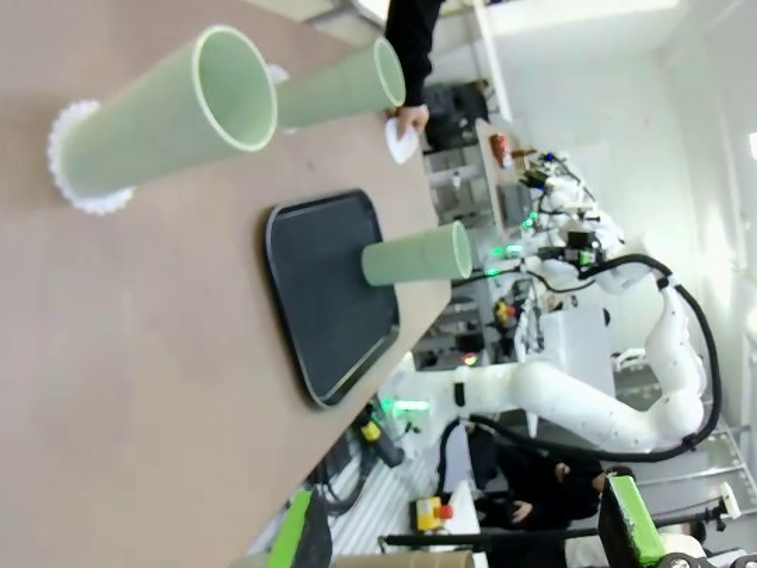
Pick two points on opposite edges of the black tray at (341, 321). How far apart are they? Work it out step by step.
Physical size ≈ 25.8 cm
Edges: (313, 201), (355, 380)
Apparent size = √((355 − 313)² + (380 − 201)²) = 184 px
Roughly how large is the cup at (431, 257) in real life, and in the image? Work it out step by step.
Physical size ≈ 17.0 cm
Edges: (365, 275), (469, 247)
Apparent size = √((469 − 365)² + (275 − 247)²) = 108 px
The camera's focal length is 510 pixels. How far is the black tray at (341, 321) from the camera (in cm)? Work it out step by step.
Depth = focal length × physical size ÷ apparent size = 510 × 25.8 ÷ 184 = 71.5 cm
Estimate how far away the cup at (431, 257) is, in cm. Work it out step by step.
Depth = focal length × physical size ÷ apparent size = 510 × 17.0 ÷ 108 = 80.3 cm
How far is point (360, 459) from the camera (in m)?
1.016
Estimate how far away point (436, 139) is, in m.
3.415
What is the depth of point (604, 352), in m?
2.577
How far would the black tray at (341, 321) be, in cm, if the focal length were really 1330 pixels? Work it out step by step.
Depth = focal length × physical size ÷ apparent size = 1330 × 25.8 ÷ 184 = 186.5 cm
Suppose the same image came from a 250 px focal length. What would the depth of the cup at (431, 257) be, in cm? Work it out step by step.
Depth = focal length × physical size ÷ apparent size = 250 × 17.0 ÷ 108 = 39.4 cm
